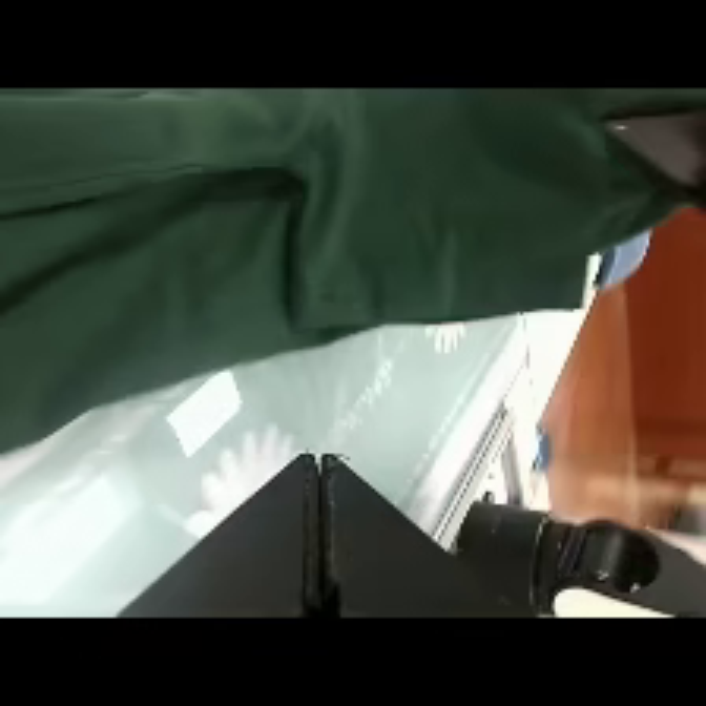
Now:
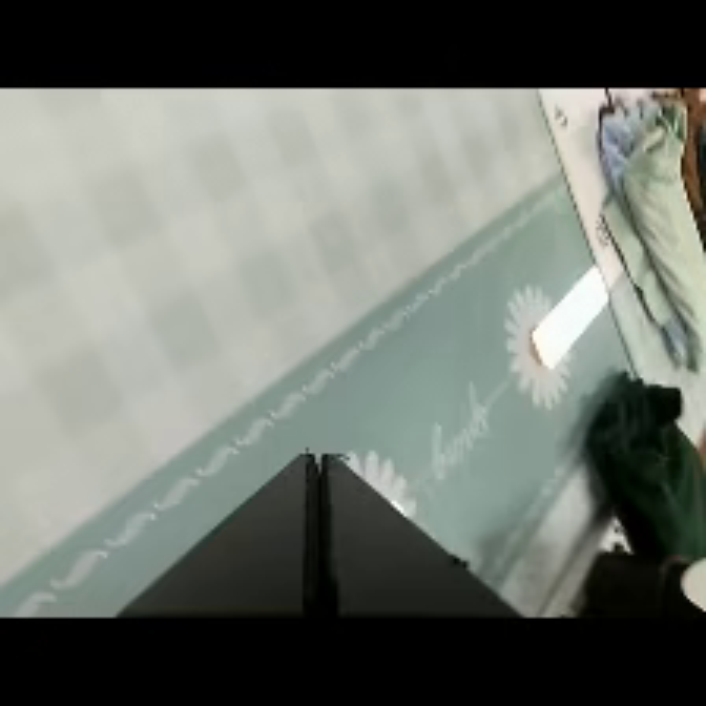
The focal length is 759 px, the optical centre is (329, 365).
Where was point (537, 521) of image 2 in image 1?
[420, 475]
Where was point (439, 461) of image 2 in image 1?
[335, 424]
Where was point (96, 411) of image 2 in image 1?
out of view
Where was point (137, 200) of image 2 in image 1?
out of view
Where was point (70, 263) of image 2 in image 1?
out of view
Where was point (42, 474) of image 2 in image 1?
out of view
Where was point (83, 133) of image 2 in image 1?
out of view
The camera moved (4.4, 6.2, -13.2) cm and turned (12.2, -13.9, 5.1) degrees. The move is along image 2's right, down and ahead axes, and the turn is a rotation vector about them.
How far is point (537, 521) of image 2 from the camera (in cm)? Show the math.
In image 1: (420, 475)
Lens distortion: small
Corrected for the turn = (420, 475) rotated by (-12.2, 13.9, -5.1) degrees = (647, 643)
Parallax in y = 643 - 521 = 122 px
Pixels from centre = 643 - 365 = 278 px
Depth = (focal length * move down - pixels from centre * move ahead) / parallax = (759 * 6.2 - 278 * (-13.2)) / 122 = (4705.8 - (-3669.6)) / 122 = 8375.4 / 122 = 68.7 cm
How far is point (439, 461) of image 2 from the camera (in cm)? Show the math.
In image 1: (335, 424)
Lens distortion: small
Corrected for the turn = (335, 424) rotated by (-12.2, 13.9, -5.1) degrees = (541, 588)
Parallax in y = 588 - 461 = 127 px
Pixels from centre = 588 - 365 = 223 px
Depth = (focal length * move down - pixels from centre * move ahead) / parallax = (759 * 6.2 - 223 * (-13.2)) / 127 = (4705.8 - (-2943.6)) / 127 = 7649.4 / 127 = 60.2 cm
